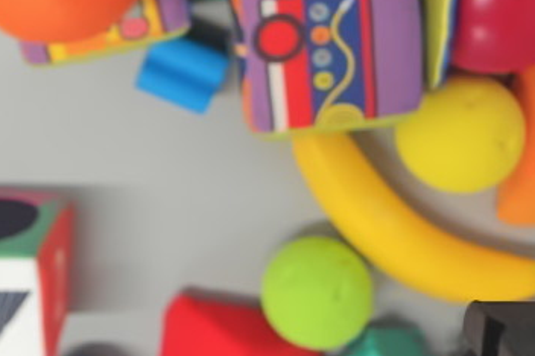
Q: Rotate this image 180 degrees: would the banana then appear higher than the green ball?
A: No.
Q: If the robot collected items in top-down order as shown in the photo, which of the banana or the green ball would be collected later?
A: The green ball.
